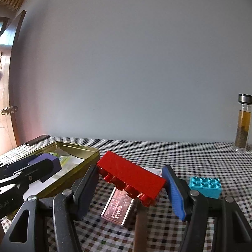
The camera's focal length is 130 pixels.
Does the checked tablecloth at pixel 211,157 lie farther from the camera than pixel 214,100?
No
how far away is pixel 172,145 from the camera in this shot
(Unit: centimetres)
45.5
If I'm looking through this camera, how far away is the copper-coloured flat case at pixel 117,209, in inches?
6.4
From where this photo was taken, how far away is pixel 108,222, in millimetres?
158
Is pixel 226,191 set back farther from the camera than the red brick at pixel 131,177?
Yes
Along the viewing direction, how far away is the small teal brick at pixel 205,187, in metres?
0.169
